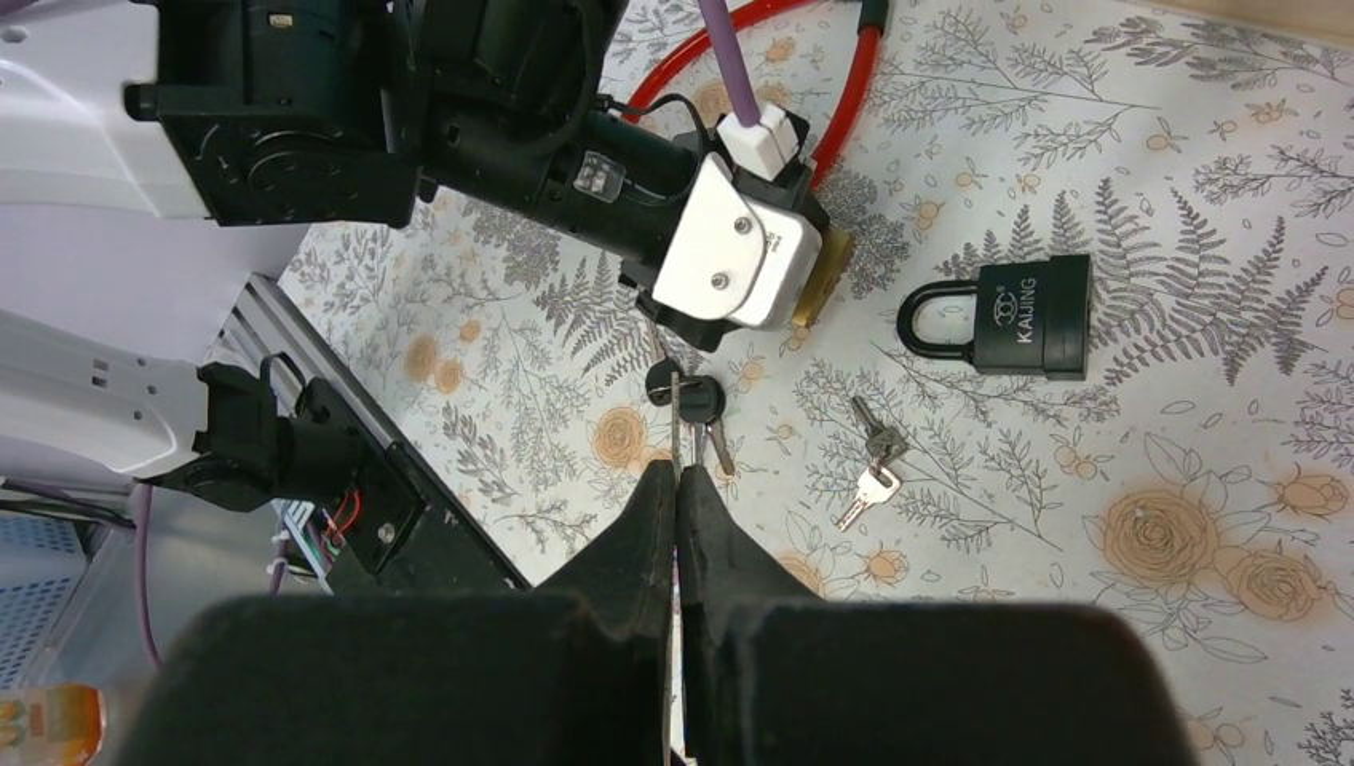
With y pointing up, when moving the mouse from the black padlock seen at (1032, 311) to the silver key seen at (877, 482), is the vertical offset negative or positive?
Negative
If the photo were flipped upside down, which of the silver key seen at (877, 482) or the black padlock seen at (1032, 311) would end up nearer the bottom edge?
The black padlock
